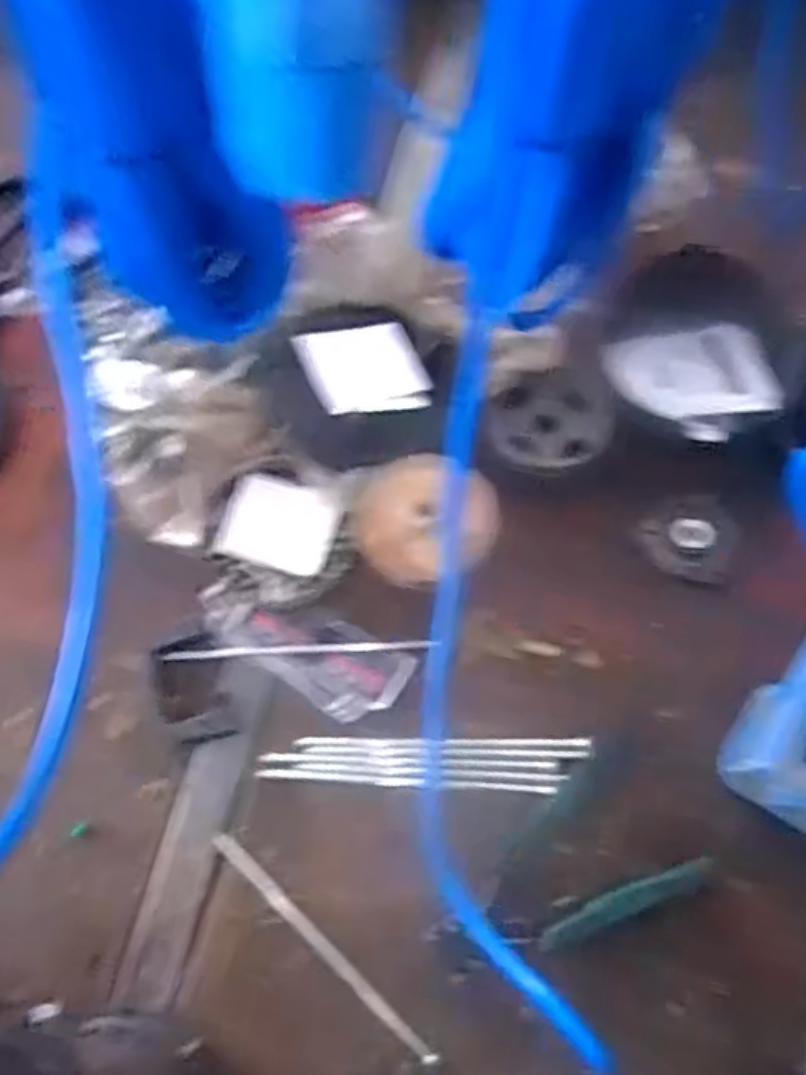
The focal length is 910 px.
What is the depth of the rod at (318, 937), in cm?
56.7
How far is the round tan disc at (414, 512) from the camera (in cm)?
61.7
